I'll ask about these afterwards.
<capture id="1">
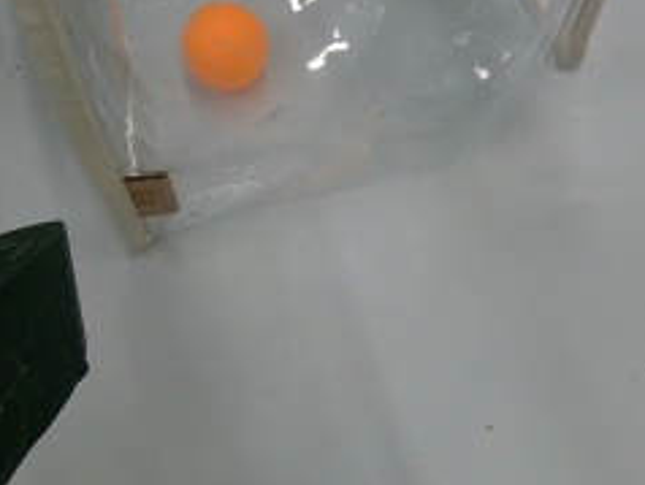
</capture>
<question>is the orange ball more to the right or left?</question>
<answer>left</answer>
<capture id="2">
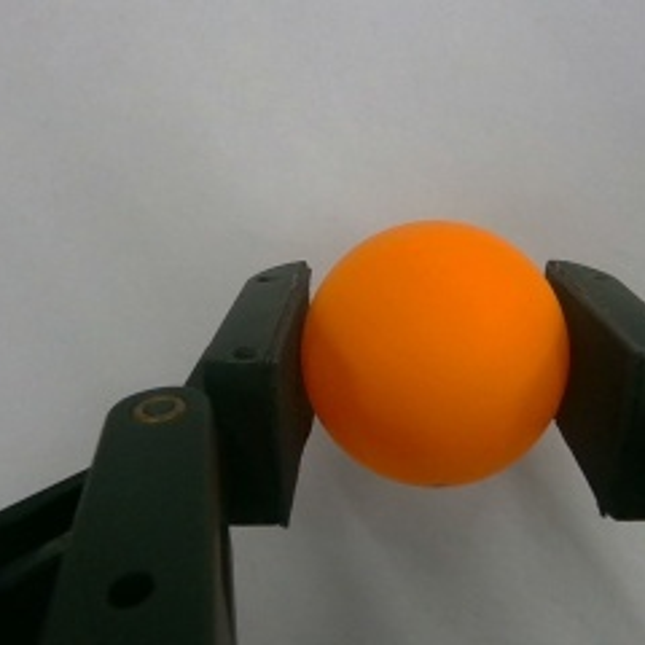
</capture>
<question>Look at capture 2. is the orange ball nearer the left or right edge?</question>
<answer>right</answer>
